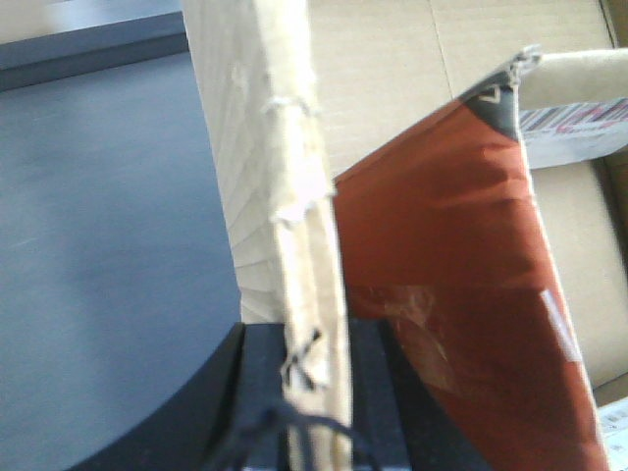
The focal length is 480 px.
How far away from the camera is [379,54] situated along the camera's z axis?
291 millimetres

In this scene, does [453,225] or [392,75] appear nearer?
[453,225]

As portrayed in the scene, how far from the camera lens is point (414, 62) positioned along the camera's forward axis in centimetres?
29.7

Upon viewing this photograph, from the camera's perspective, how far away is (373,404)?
7.8 cm

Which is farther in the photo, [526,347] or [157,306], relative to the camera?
[157,306]

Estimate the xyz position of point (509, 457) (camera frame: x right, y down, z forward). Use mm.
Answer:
(62, 73, 146)

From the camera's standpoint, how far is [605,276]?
0.296m

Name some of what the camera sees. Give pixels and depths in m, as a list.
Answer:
- brown box (261,148): 0.090 m

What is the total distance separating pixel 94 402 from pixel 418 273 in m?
0.457

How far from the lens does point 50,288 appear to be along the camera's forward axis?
54.0cm

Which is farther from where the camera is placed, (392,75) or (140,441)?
(392,75)

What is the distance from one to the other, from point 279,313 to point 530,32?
297mm

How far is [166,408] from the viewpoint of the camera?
0.077 meters

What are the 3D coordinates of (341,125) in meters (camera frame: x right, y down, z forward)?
(0.023, -0.051, 0.279)

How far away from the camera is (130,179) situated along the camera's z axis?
2.016 ft

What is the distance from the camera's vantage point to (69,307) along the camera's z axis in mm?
538

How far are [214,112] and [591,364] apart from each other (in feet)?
0.872

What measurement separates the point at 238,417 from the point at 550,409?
89 mm
